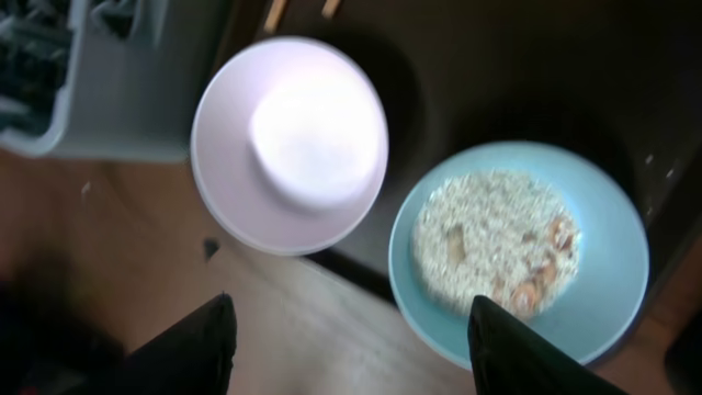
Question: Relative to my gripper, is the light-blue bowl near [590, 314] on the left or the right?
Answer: Right.

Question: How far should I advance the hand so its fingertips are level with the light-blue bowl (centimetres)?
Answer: 7.2cm.

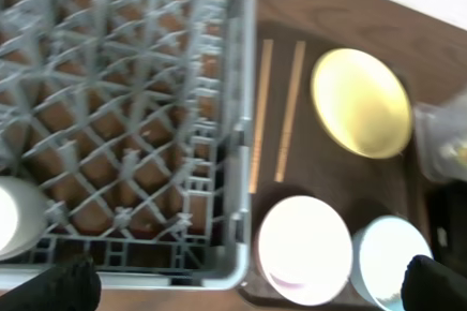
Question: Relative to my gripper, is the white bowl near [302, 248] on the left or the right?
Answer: Right.

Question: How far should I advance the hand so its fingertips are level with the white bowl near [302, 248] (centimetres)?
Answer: 27.4cm.

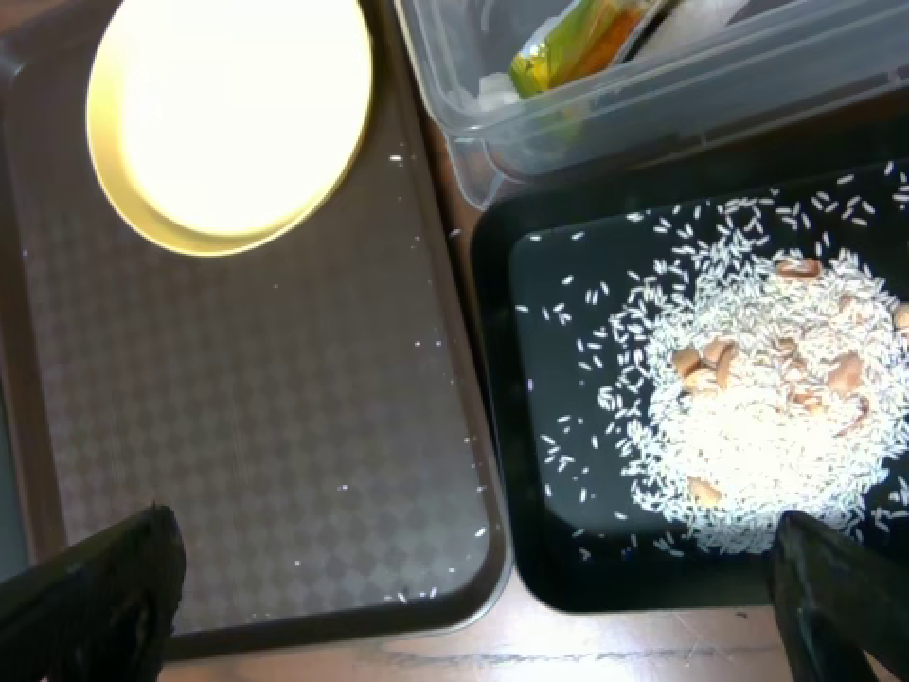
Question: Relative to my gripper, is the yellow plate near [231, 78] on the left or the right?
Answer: Left.

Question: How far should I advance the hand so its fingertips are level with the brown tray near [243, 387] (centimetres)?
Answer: 23.9cm.

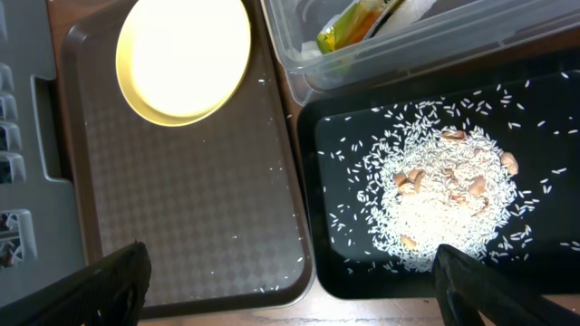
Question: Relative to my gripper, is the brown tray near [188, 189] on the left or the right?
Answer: Left.

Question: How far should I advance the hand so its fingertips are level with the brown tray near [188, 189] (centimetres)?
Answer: 23.9cm.

